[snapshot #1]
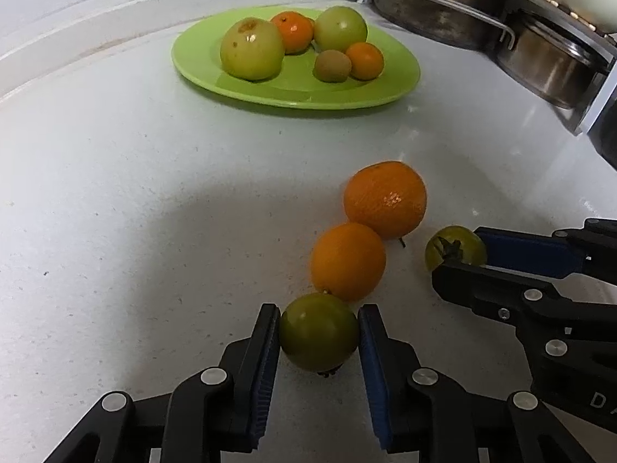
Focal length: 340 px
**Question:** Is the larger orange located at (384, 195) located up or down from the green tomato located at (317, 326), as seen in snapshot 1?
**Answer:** Up.

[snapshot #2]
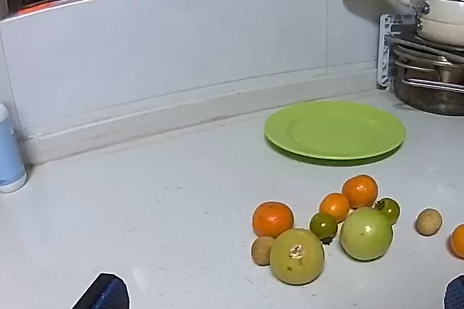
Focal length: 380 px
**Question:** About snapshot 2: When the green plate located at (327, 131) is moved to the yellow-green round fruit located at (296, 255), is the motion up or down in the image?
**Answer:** Down.

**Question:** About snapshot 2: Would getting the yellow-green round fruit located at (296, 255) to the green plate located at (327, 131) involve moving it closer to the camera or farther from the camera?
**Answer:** Farther.

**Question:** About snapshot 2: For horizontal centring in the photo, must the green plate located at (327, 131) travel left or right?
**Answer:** Left.

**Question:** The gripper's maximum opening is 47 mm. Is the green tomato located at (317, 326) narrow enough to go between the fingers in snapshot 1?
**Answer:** Yes.

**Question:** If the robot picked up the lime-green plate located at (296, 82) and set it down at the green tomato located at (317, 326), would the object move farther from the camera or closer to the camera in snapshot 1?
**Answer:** Closer.

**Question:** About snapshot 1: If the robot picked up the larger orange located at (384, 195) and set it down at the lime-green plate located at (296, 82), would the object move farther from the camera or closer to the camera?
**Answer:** Farther.

